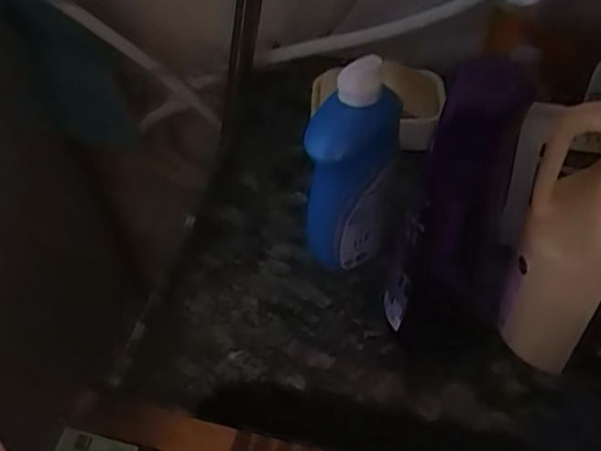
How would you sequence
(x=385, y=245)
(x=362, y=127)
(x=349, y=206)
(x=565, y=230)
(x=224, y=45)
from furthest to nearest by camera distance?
(x=224, y=45) → (x=385, y=245) → (x=349, y=206) → (x=362, y=127) → (x=565, y=230)

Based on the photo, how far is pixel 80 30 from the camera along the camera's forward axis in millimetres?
706

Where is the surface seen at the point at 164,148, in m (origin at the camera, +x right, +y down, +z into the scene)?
(-0.185, -0.105, 0.902)

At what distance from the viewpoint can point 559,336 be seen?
500 millimetres

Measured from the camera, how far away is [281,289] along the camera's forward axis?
0.59 meters

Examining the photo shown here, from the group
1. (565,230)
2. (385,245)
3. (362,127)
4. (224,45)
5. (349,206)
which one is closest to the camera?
(565,230)

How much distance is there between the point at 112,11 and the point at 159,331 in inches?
13.58

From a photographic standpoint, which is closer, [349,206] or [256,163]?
[349,206]

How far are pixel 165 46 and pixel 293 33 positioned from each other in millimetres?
139

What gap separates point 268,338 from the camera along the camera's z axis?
0.56 metres

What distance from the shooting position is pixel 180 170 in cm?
93.1

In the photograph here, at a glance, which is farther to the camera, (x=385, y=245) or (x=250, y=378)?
(x=385, y=245)

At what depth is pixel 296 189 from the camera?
0.67 m

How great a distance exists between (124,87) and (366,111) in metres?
0.43

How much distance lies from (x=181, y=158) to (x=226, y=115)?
167 mm

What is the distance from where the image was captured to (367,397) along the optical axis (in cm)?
52.7

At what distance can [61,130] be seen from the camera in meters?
0.82

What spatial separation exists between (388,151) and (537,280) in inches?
5.56

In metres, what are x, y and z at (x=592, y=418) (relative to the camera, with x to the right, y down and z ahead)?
(0.214, 0.142, 0.500)

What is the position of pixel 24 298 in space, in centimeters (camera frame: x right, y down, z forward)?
(-32.1, 8.5, 76.6)

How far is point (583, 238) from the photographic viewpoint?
16.62 inches

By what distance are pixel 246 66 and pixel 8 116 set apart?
0.27m
